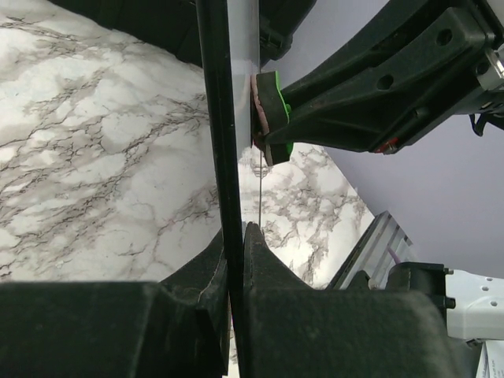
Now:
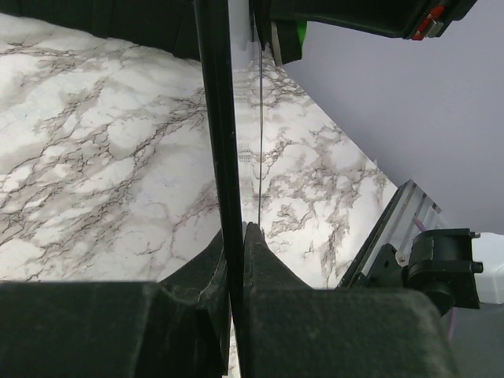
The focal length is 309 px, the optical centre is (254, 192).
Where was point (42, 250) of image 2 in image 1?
[18, 239]
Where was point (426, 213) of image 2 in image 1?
[398, 245]
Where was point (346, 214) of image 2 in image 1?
[326, 237]
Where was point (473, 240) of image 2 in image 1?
[447, 276]
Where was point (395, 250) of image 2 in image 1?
[368, 278]
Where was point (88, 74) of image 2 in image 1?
[88, 62]
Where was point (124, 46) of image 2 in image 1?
[127, 40]
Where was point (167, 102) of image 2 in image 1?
[165, 103]
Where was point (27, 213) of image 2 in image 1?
[5, 197]
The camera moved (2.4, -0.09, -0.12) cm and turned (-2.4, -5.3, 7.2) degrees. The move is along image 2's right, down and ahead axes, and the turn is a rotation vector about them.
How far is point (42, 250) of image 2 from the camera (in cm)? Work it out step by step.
Same point in image 1: (18, 239)
Lens distortion: small
Without the rotation = (18, 239) rotated by (2.4, 5.3, -7.2) degrees = (68, 249)
Shift in x = 68 - 42 = 26 px
Pixels from centre = 68 - 254 = -186 px
Depth = (focal length · move right - pixels from centre · move ahead) / shift = (309 · 2.4 - (-186) · (-0.12)) / 26 = (741.6 - 22.32) / 26 = 719.28 / 26 = 27.7 cm
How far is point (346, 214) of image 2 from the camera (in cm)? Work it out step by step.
Same point in image 1: (326, 237)
Lens distortion: small
Without the rotation = (326, 237) rotated by (2.4, 5.3, -7.2) degrees = (361, 214)
Shift in x = 361 - 346 = 15 px
Pixels from centre = 361 - 254 = 107 px
Depth = (focal length · move right - pixels from centre · move ahead) / shift = (309 · 2.4 - 107 · (-0.12)) / 15 = (741.6 - (-12.84)) / 15 = 754.44 / 15 = 50.3 cm
